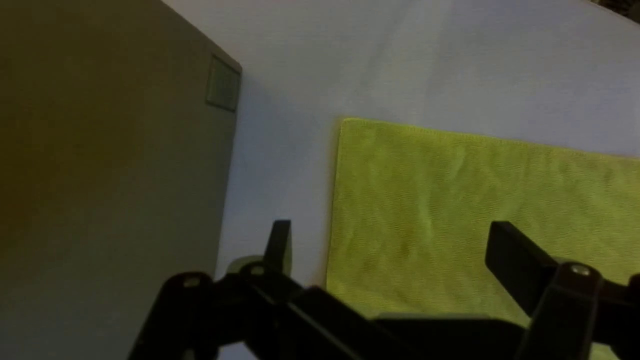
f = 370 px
Looking through the camera, point <383, 200> is about thirty-six centimetres away.
Between point <611, 296> and point <135, 238>, the more distant from the lens is point <135, 238>.
Given point <530, 181> and point <146, 160>, the farther one from the lens is point <530, 181>.
